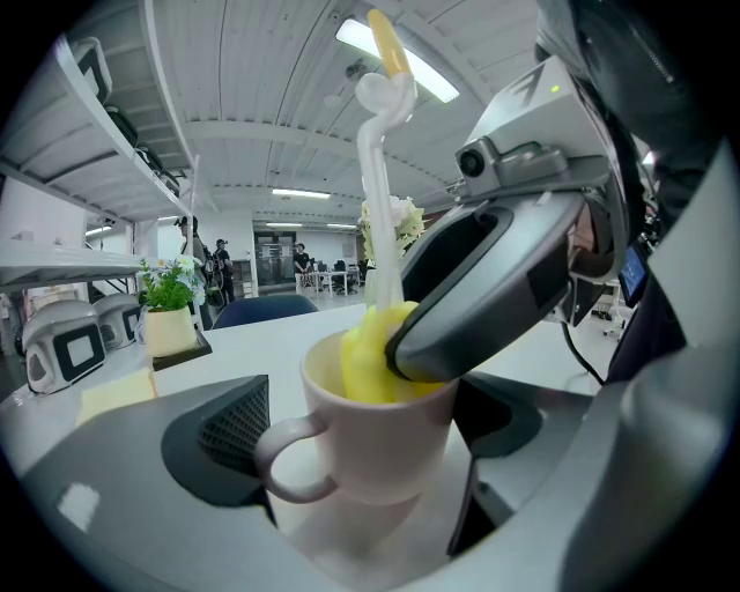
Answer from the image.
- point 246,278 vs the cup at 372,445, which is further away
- point 246,278
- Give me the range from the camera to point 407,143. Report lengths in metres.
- approximately 2.269m
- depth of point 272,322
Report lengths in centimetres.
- approximately 43.9cm
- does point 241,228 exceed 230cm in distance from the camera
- yes
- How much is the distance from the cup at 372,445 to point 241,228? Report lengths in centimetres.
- approximately 511.8cm
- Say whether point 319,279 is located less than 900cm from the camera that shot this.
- yes
